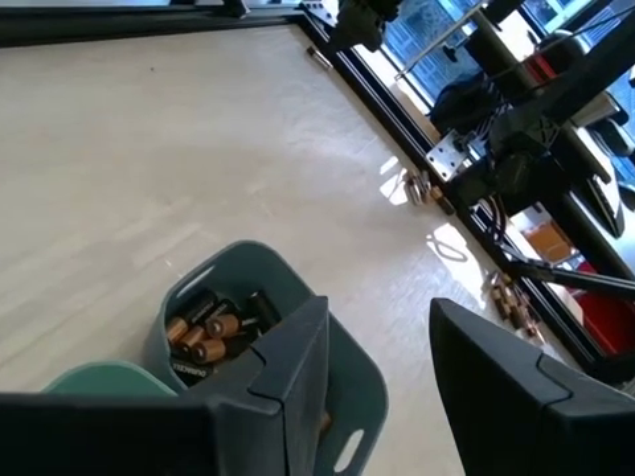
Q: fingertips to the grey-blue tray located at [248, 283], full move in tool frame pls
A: Left: 7 cm, down: 7 cm and forward: 18 cm
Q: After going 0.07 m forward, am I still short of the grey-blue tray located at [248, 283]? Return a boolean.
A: True
